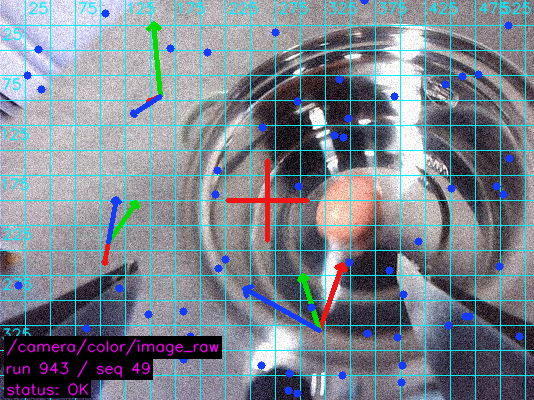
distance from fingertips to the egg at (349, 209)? 15 cm
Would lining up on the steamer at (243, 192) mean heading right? No
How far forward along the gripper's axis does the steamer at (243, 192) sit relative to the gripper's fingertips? 17 cm
